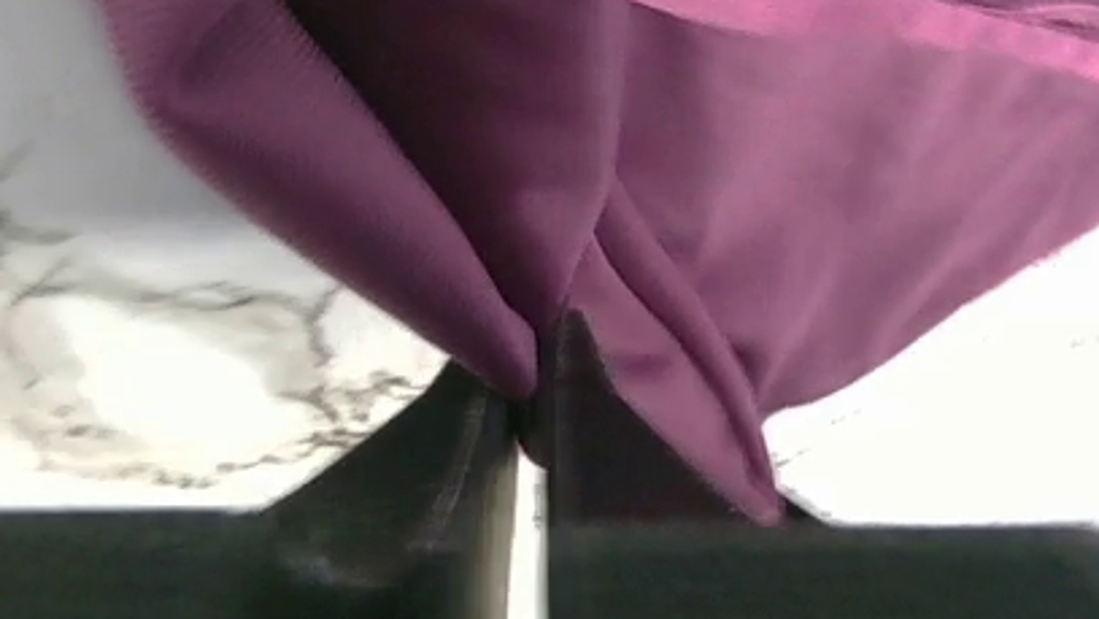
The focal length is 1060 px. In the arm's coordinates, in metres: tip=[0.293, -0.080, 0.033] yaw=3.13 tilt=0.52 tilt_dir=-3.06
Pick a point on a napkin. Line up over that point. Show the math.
Napkin: at (519, 344)
Where the gripper would land: (474, 236)
Offset right in the picture ≈ -0.009 m, ignoring height (the point only appears right of the landing spot because of the viewpoint)
Offset up in the picture ≈ 0.020 m, ignoring height (the point only appears below the landing spot because of the viewpoint)
Picture right, in the arm's axes = (cos(yaw), sin(yaw)) = (cos(3.13), sin(3.13)) = (-1.000, 0.012)
Picture up, in the arm's axes = (-sin(yaw), cos(yaw)) = (-0.012, -1.000)
Move = offset right × picture right + offset up × picture up = -0.009 × (-1.000, 0.012) + 0.020 × (-0.012, -1.000) = (0.009, -0.020) m
Goal = tip + move = (0.293, -0.080) + (0.009, -0.020) = (0.302, -0.100) m
Distance to move = √(0.009² + (-0.020)²) = 0.022 m
Lined up to begin with (within 0.02 m)? 0.022 ≥ 0.02, so no
